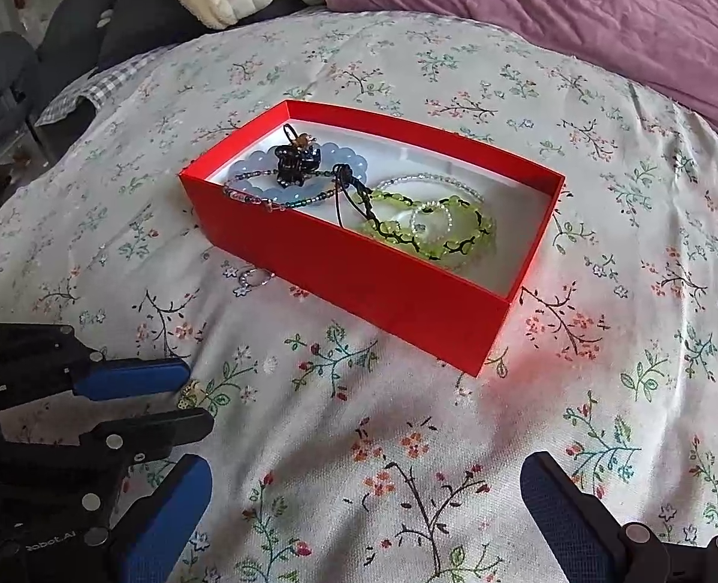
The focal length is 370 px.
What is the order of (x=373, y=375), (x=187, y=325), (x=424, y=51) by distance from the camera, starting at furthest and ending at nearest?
(x=424, y=51), (x=187, y=325), (x=373, y=375)

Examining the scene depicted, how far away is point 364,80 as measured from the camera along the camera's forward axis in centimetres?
31.8

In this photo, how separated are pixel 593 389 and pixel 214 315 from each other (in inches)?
7.53

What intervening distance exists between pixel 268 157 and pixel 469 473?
19.4 centimetres

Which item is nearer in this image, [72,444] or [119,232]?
[72,444]

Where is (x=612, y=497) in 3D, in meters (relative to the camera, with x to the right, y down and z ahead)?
(0.109, 0.082, 0.111)

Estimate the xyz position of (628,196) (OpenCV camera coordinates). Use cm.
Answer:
(20.1, -8.2, 22.0)

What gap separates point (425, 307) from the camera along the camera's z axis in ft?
0.462

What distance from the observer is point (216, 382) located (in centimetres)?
16.2

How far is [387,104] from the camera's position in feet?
0.987

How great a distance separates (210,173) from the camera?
0.647ft

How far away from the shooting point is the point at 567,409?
135 millimetres

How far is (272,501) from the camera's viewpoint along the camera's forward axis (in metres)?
0.127

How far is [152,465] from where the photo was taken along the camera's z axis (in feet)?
0.458

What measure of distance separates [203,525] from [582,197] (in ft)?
0.966

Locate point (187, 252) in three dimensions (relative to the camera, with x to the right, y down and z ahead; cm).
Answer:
(-10.8, -2.8, 21.6)

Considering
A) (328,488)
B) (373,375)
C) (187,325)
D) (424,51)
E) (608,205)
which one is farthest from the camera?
(424,51)

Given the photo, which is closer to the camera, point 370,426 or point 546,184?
point 370,426

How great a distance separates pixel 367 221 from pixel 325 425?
0.089 metres

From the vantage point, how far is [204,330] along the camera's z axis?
18.0cm

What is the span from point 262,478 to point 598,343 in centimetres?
17.2

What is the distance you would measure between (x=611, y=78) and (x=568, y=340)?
0.375 meters

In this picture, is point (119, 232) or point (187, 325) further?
point (119, 232)
